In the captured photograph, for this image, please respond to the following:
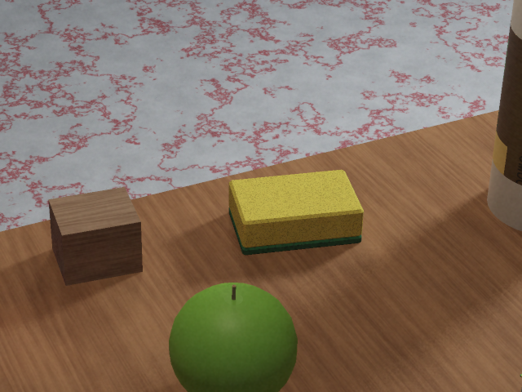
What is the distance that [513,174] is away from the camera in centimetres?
103.0

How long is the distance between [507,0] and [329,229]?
2278mm

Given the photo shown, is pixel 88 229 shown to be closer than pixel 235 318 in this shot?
No

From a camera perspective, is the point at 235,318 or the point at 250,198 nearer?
the point at 235,318

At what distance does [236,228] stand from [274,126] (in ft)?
5.44

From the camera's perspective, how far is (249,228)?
3.284 feet

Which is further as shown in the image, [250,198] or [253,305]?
[250,198]

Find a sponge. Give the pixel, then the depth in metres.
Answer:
(294, 211), 1.010 metres

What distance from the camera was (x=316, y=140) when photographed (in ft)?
8.65

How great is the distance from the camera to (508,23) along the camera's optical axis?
3080mm

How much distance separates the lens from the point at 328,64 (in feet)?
9.51

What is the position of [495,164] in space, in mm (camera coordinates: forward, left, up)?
(1051, -181, 24)

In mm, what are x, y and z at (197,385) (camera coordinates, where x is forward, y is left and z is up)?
(841, 39, -117)

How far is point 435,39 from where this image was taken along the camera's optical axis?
3006 millimetres

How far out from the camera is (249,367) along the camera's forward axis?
83.0 centimetres

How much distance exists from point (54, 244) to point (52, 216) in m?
0.03

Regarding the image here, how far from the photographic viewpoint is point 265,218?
1.00 metres

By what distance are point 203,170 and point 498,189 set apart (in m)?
1.52
